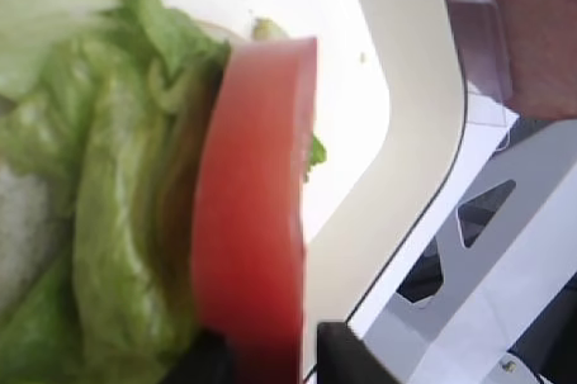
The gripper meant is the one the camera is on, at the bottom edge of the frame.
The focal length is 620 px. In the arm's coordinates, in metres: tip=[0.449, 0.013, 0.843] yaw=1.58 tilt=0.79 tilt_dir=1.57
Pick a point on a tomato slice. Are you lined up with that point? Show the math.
Tomato slice: at (254, 203)
Going straight down, the gripper lands at: (121, 277)
Error right in the picture ≈ -0.011 m, after correcting for the viewing angle (in raw pixels, the point is right of the landing spot)
Error up in the picture ≈ 0.038 m
Picture right, in the arm's axes = (cos(yaw), sin(yaw)) = (cos(1.58), sin(1.58)) = (-0.009, 1.000)
Picture up, in the arm's axes = (-sin(yaw), cos(yaw)) = (-1.000, -0.009)
Move = error right × picture right + error up × picture up = -0.011 × (-0.009, 1.000) + 0.038 × (-1.000, -0.009) = (-0.038, -0.011) m
New position = tip + move = (0.449, 0.013) + (-0.038, -0.011) = (0.411, 0.002) m
Distance to move = √((-0.038)² + (-0.011)²) = 0.040 m
Lined up (within 0.02 m)? 0.040 ≥ 0.02, so no
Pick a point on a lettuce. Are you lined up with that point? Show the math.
Lettuce: at (108, 203)
Going straight down, the gripper lands at: (121, 277)
Error right in the picture ≈ -0.024 m
Error up in the picture ≈ 0.036 m
Picture right, in the arm's axes = (cos(yaw), sin(yaw)) = (cos(1.58), sin(1.58)) = (-0.009, 1.000)
Picture up, in the arm's axes = (-sin(yaw), cos(yaw)) = (-1.000, -0.009)
Move = error right × picture right + error up × picture up = -0.024 × (-0.009, 1.000) + 0.036 × (-1.000, -0.009) = (-0.036, -0.024) m
New position = tip + move = (0.449, 0.013) + (-0.036, -0.024) = (0.413, -0.011) m
Distance to move = √((-0.036)² + (-0.024)²) = 0.043 m
Lined up (within 0.02 m)? 0.043 ≥ 0.02, so no
